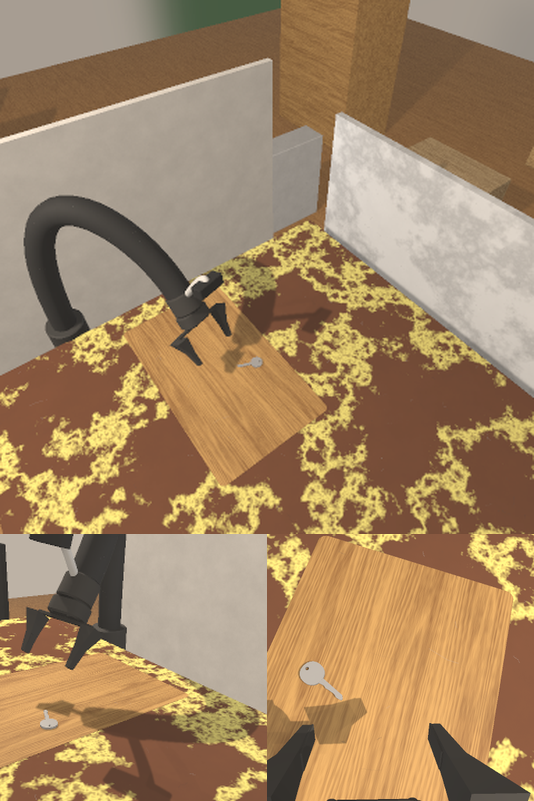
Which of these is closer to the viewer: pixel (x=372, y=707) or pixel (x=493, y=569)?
pixel (x=372, y=707)
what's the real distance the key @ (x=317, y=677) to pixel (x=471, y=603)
0.213 m
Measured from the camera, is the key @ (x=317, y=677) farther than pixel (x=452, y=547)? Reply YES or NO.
NO
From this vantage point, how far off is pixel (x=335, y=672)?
0.249 m
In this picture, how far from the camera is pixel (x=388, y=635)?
0.272 m
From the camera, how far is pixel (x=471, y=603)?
0.305 m
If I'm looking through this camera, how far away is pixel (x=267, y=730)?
0.219 m
